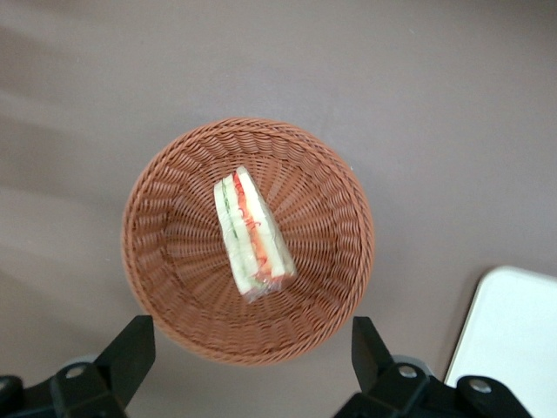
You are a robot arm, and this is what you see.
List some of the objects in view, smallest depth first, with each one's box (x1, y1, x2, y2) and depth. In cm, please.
1. wrapped sandwich: [214, 166, 297, 302], 32.3 cm
2. brown wicker basket: [123, 118, 373, 365], 43.6 cm
3. white tray: [446, 266, 557, 418], 46.1 cm

